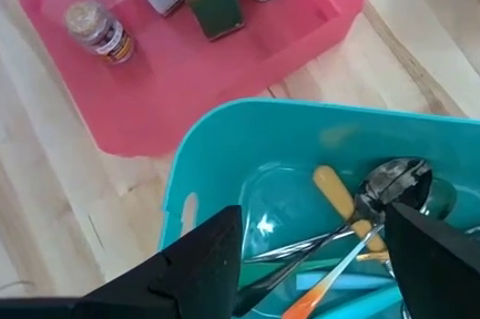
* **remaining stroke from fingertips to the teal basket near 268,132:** 16.1 cm
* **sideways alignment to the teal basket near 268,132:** 2.5 cm left
